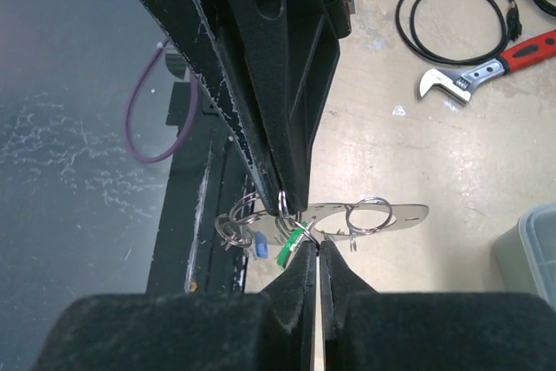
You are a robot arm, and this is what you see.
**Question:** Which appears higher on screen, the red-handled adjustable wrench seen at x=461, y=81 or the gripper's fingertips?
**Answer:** the red-handled adjustable wrench seen at x=461, y=81

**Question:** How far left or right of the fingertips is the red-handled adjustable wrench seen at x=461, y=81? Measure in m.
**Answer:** 0.187 m right

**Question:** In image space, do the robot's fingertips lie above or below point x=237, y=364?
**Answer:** above

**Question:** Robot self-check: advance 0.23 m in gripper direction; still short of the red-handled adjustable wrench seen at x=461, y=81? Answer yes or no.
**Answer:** yes

